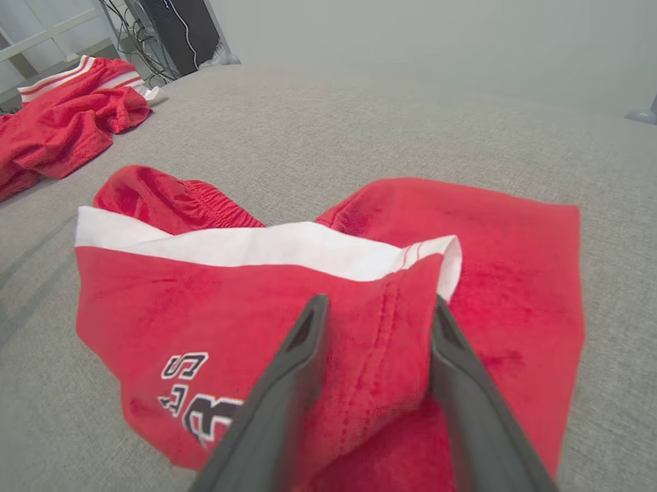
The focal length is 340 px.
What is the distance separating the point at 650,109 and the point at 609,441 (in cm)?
55.2

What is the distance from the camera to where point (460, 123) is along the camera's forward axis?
0.883ft

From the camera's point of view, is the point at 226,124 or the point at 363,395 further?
the point at 226,124

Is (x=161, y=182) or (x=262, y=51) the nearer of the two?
(x=161, y=182)

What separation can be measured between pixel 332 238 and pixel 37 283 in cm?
25.2

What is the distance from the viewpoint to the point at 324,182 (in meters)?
0.246

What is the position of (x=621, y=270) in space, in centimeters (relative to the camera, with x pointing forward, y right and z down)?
(14.3, 14.0, 1.1)

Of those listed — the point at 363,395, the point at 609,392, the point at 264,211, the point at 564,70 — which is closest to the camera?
the point at 363,395

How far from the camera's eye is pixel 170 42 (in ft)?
4.928

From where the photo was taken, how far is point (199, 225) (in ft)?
0.664

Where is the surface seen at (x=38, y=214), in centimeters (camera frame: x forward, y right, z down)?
(33.9, -26.6, -2.8)

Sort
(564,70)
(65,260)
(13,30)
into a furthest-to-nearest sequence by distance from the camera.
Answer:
1. (13,30)
2. (564,70)
3. (65,260)

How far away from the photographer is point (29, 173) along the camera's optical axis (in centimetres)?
38.3

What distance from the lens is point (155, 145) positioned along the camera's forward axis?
36.3 centimetres

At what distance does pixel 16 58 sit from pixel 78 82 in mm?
2243

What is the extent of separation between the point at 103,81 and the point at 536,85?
1.965 feet

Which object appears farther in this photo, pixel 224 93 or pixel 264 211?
pixel 224 93

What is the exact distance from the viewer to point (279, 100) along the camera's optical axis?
14.92 inches

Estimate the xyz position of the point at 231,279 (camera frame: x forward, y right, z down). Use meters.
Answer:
(0.144, -0.040, 0.014)

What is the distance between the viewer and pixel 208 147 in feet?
1.075

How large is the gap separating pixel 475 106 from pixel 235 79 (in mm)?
326

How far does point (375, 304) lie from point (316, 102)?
300 millimetres

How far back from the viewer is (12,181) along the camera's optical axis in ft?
1.247
